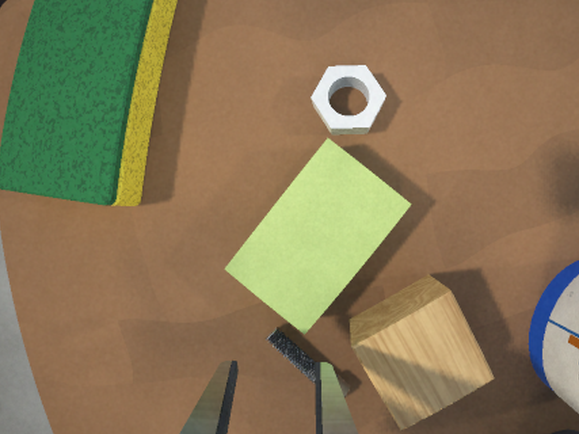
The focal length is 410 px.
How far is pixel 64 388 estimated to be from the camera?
18.8 cm

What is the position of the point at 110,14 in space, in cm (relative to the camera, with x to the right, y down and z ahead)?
(-7.8, -8.7, 15.1)

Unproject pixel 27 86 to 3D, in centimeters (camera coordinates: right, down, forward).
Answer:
(-12.1, -6.0, 15.7)

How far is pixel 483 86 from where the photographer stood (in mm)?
160

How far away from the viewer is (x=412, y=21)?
6.44 inches

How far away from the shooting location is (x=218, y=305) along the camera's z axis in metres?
0.176

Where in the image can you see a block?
[317, 236]

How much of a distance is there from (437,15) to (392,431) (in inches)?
7.52

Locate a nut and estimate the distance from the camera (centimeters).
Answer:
[357,82], 15.8 centimeters

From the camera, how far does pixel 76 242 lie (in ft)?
0.607

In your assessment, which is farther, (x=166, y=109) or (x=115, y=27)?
(x=166, y=109)

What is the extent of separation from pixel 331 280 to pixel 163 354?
0.092 meters

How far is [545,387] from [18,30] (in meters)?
0.344

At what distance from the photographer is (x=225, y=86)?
17.4 centimetres

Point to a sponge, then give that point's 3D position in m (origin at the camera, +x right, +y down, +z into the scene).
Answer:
[87,86], at (-0.085, -0.055, 0.153)

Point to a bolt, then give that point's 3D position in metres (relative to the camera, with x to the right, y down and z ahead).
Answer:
(298, 357), at (0.004, 0.058, 0.163)

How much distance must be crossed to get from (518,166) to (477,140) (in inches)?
0.87

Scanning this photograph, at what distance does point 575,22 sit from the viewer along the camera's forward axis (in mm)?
153

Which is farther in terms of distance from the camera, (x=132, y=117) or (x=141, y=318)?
(x=141, y=318)

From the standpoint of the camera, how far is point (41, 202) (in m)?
0.188
